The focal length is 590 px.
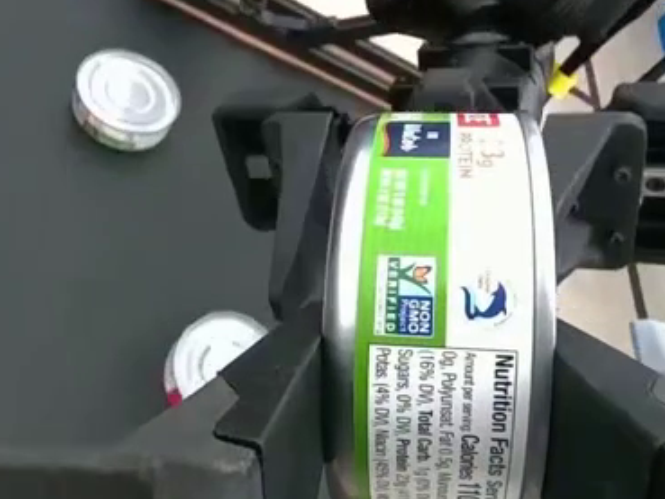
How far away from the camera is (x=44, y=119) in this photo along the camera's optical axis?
49.3cm

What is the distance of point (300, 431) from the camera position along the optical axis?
7.7 cm

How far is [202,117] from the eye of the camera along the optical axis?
0.579m

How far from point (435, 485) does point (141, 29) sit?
0.594m

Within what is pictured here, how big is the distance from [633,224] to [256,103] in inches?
5.74

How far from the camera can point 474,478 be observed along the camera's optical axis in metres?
0.088

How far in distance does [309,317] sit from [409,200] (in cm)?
2.6

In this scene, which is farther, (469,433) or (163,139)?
(163,139)

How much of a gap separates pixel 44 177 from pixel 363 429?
457 millimetres

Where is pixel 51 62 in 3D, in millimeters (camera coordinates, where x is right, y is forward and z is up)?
(-247, 518, 165)

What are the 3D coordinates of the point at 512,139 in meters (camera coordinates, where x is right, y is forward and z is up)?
(0.030, 0.094, 0.018)

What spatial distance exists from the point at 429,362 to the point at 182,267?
1.441ft

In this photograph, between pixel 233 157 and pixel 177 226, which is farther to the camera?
pixel 177 226

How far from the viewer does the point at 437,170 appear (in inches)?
3.64

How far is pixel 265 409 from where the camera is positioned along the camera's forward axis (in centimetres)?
6.7

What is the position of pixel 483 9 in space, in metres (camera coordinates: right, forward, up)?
(0.074, 0.276, 0.116)

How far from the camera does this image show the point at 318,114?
0.213m

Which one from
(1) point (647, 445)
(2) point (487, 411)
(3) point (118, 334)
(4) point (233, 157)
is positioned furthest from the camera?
(3) point (118, 334)

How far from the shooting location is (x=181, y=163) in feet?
1.782

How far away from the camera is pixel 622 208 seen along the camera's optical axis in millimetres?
183

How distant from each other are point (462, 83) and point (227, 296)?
340 millimetres

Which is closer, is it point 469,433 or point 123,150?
point 469,433

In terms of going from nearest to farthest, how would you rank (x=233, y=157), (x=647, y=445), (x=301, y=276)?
(x=647, y=445)
(x=301, y=276)
(x=233, y=157)
